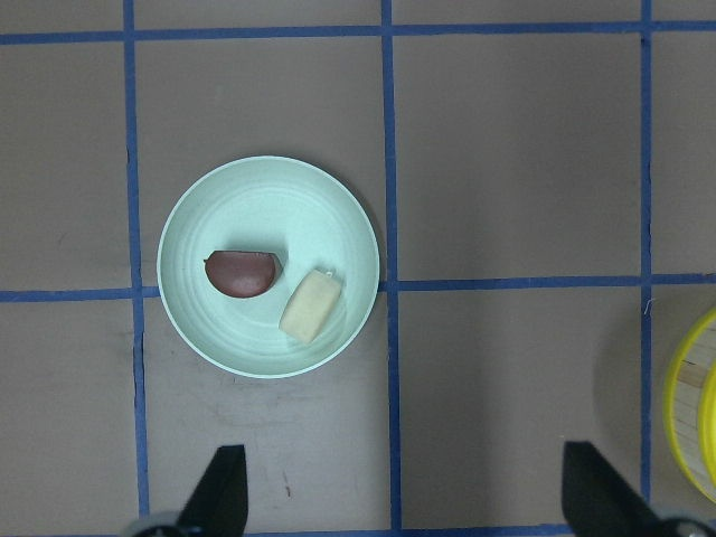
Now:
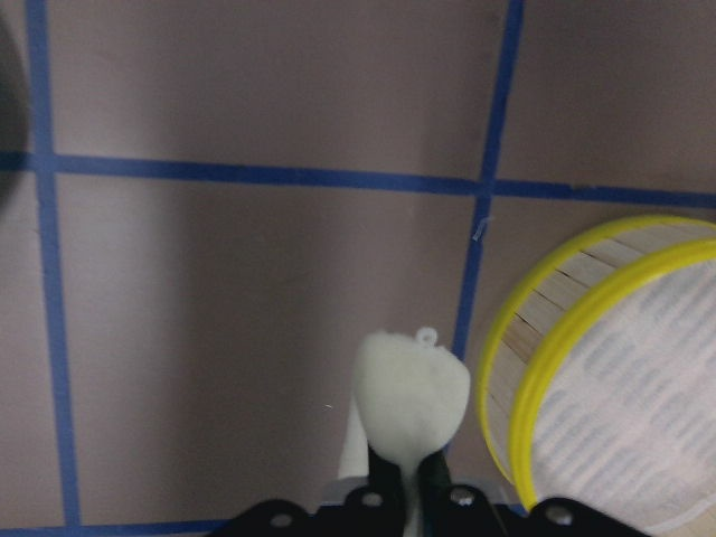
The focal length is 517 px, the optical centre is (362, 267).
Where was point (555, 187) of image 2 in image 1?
[692, 276]
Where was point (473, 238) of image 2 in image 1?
[644, 313]
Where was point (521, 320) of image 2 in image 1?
[689, 363]
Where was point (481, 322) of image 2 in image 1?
[658, 370]
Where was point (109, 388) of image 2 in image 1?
[420, 424]
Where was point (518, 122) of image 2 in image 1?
[660, 239]
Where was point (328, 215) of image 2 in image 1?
[550, 304]
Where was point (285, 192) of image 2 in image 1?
[523, 293]
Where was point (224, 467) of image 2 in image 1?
[491, 483]
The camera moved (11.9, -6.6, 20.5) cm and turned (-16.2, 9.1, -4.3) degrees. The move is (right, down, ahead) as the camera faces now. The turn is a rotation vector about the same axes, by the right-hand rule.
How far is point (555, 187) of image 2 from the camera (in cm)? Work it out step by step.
In image 1: (692, 276)
Lens distortion: small
Without the rotation = (692, 276) rotated by (16.2, -9.1, 4.3) degrees = (597, 153)
Disparity in x = 597 - 555 = 42 px
Pixels from centre = 597 - 362 = 235 px
Depth = (focal length * move right - pixels from centre * move ahead) / disparity = (517 * 11.9 - 235 * 20.5) / 42 = (6152.3 - 4817.5) / 42 = 1334.8 / 42 = 31.8 cm
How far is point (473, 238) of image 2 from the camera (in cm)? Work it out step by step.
In image 1: (644, 313)
Lens distortion: small
Without the rotation = (644, 313) rotated by (16.2, -9.1, 4.3) degrees = (548, 184)
Disparity in x = 548 - 473 = 75 px
Pixels from centre = 548 - 362 = 186 px
Depth = (focal length * move right - pixels from centre * move ahead) / disparity = (517 * 11.9 - 186 * 20.5) / 75 = (6152.3 - 3813) / 75 = 2339.3 / 75 = 31.2 cm
